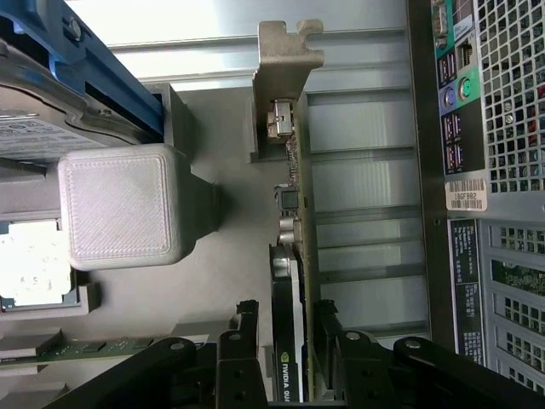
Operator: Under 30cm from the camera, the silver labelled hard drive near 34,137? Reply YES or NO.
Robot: YES
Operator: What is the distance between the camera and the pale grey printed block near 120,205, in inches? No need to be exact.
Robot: approx. 3in
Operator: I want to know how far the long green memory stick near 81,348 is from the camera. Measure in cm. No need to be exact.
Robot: approx. 20cm
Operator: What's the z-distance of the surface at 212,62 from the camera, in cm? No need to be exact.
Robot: approx. 22cm
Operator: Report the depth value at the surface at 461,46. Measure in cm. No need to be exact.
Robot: approx. 18cm
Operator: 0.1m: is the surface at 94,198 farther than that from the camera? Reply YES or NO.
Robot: NO
